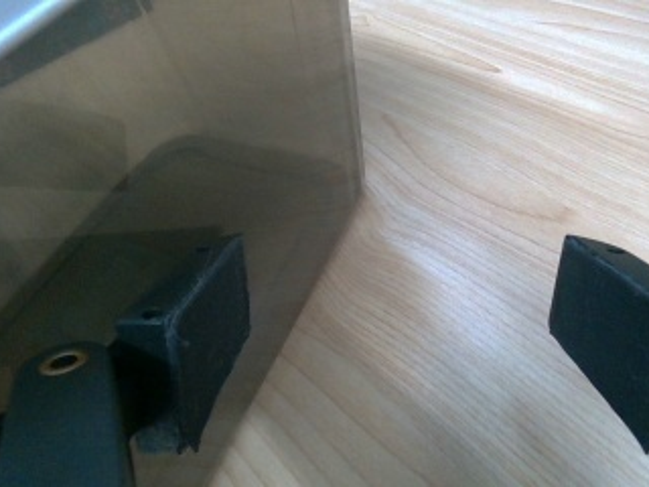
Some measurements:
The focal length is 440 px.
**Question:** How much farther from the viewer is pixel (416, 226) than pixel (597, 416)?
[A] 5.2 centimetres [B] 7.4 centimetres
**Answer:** A

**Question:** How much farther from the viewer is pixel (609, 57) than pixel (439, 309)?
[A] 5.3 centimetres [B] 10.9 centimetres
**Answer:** A

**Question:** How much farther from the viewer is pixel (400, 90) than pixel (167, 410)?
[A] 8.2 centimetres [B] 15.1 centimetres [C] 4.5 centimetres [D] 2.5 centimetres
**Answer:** B

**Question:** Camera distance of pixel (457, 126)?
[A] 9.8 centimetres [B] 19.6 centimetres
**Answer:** B

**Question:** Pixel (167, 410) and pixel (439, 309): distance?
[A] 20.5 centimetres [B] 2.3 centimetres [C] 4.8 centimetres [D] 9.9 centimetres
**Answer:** D

